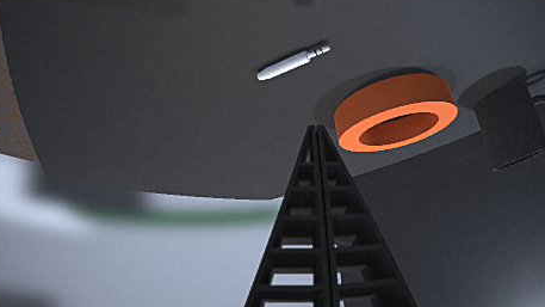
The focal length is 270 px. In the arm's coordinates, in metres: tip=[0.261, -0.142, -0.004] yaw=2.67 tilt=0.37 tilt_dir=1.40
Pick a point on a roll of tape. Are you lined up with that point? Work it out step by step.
Roll of tape: at (391, 104)
Where the gripper would land: (298, 37)
Error right in the picture ≈ 0.066 m
Error up in the picture ≈ -0.052 m
Picture right, in the arm's axes = (cos(yaw), sin(yaw)) = (cos(2.67), sin(2.67)) = (-0.891, 0.454)
Picture up, in the arm's axes = (-sin(yaw), cos(yaw)) = (-0.454, -0.891)
Move = error right × picture right + error up × picture up = 0.066 × (-0.891, 0.454) + (-0.052) × (-0.454, -0.891) = (-0.035, 0.076) m
Goal = tip + move = (0.261, -0.142) + (-0.035, 0.076) = (0.226, -0.066) m
Distance to move = √((-0.035)² + 0.076²) = 0.084 m
Lined up (within 0.02 m)? 0.084 ≥ 0.02, so no
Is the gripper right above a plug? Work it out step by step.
Plug: at (291, 62)
Where the gripper would land: (298, 37)
Error right in the picture ≈ -0.004 m
Error up in the picture ≈ -0.014 m
Picture right, in the arm's axes = (cos(yaw), sin(yaw)) = (cos(2.67), sin(2.67)) = (-0.891, 0.454)
Picture up, in the arm's axes = (-sin(yaw), cos(yaw)) = (-0.454, -0.891)
Move = error right × picture right + error up × picture up = -0.004 × (-0.891, 0.454) + (-0.014) × (-0.454, -0.891) = (0.010, 0.011) m
Goal = tip + move = (0.261, -0.142) + (0.010, 0.011) = (0.271, -0.131) m
Distance to move = √(0.010² + 0.011²) = 0.015 m
Lined up (within 0.02 m)? 0.015 < 0.02, so yes
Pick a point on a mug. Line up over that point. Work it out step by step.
Mug: at (514, 124)
Where the gripper would land: (298, 37)
Error right in the picture ≈ 0.217 m
Error up in the picture ≈ -0.082 m
Picture right, in the arm's axes = (cos(yaw), sin(yaw)) = (cos(2.67), sin(2.67)) = (-0.891, 0.454)
Picture up, in the arm's axes = (-sin(yaw), cos(yaw)) = (-0.454, -0.891)
Move = error right × picture right + error up × picture up = 0.217 × (-0.891, 0.454) + (-0.082) × (-0.454, -0.891) = (-0.156, 0.172) m
Goal = tip + move = (0.261, -0.142) + (-0.156, 0.172) = (0.105, 0.030) m
Distance to move = √((-0.156)² + 0.172²) = 0.232 m
Already lined up (within 0.02 m)? 0.232 ≥ 0.02, so no
